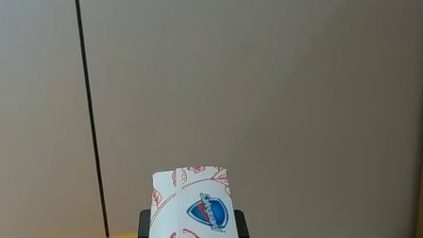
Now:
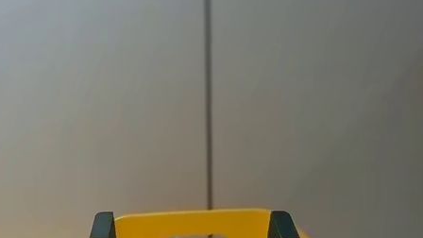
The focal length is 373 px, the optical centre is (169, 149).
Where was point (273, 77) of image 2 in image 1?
[156, 96]
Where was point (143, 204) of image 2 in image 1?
out of view
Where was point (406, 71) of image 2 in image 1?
[283, 80]
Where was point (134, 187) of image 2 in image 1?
[20, 225]
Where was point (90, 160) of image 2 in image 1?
out of view
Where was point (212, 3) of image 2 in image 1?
[84, 22]
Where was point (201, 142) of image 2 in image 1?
[89, 169]
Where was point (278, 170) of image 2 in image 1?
hidden
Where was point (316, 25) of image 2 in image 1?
[194, 41]
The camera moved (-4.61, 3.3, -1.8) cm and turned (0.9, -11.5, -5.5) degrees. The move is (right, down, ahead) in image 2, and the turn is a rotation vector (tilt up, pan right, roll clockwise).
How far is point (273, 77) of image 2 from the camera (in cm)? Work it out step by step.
Match in image 1: (156, 96)
Lens distortion: small
Corrected for the turn = (156, 96) rotated by (-0.9, 11.5, 5.5) degrees = (236, 104)
Shift in x = 236 - 273 = -37 px
Pixels from centre = 236 - 169 = 67 px
Depth = (focal length * move right - pixels from centre * move ahead) / shift = (373 * (-4.61) - 67 * (-1.8)) / (-37) = (-1719.53 - (-120.6)) / (-37) = -1598.93 / (-37) = 43.2 cm
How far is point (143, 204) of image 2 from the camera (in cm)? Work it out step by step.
Match in image 1: out of view, so can't triangulate
Depth: about 46.5 cm
